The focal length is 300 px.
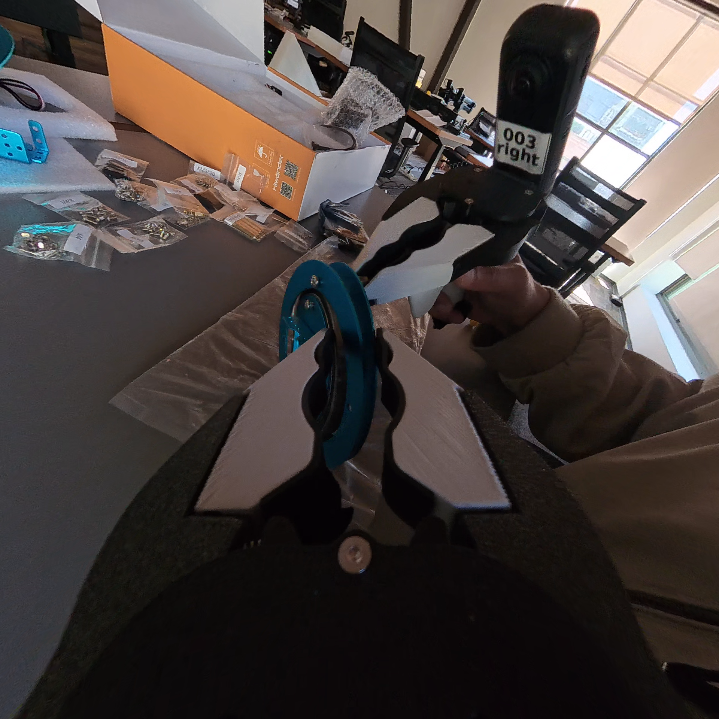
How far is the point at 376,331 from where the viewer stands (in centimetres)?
13.8

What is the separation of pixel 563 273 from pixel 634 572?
213.5 centimetres

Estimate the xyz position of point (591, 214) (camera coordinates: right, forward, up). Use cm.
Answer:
(130.4, 169.8, 81.7)

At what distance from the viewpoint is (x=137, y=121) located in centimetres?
39.8

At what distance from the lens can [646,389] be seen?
27.9cm

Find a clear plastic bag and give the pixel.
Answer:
(202,369)

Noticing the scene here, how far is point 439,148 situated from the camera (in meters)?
2.30

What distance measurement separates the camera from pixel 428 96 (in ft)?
7.68

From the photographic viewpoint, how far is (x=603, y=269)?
4.97 m

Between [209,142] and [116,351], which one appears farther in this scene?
[209,142]

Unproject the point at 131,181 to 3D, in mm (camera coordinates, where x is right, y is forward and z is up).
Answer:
(-236, 312, 184)

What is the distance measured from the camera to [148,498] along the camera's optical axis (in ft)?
0.21

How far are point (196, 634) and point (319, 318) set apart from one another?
130mm

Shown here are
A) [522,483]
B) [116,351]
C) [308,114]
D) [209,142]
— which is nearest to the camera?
[522,483]

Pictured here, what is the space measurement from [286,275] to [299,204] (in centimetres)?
12.6

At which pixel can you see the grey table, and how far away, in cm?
(78, 389), 17.6 cm

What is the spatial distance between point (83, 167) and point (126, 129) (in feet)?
0.46

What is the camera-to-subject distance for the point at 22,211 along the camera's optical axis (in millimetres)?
239

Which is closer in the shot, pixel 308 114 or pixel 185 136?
pixel 185 136
